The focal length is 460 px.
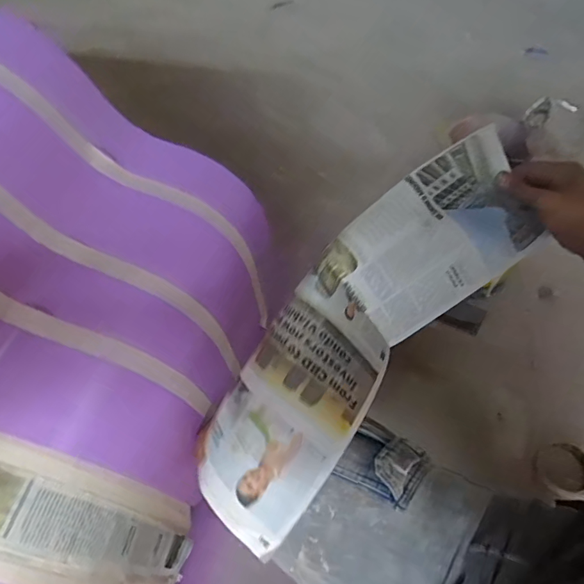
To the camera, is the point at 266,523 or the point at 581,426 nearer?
the point at 266,523

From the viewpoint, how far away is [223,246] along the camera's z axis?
66.6 cm

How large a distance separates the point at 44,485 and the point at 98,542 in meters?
0.081

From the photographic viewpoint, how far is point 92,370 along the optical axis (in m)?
0.555

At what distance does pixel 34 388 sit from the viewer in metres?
0.527

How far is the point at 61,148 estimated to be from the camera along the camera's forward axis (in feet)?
1.877

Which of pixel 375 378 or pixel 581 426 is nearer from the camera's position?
pixel 375 378

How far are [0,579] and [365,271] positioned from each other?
17.73 inches

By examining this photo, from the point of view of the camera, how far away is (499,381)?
857mm

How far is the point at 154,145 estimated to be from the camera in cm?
65.9

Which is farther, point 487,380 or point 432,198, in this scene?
point 487,380

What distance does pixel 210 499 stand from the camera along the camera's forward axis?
460 millimetres

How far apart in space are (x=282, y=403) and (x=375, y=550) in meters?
0.174

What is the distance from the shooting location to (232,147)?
1515mm

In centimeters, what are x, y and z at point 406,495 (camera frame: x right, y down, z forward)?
(11.8, 21.0, 47.5)

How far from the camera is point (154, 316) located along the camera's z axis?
0.572 meters

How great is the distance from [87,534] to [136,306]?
24.7cm

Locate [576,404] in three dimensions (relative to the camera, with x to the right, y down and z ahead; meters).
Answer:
(0.506, 0.200, 0.820)

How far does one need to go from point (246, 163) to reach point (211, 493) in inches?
48.52

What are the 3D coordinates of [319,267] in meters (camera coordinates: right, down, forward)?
(0.031, -0.027, 0.509)

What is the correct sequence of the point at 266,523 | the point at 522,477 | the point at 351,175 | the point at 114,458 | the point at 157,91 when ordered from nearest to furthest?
the point at 266,523 < the point at 114,458 < the point at 522,477 < the point at 351,175 < the point at 157,91

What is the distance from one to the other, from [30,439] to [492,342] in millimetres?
788

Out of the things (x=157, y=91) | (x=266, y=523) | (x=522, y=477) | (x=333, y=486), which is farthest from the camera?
(x=157, y=91)
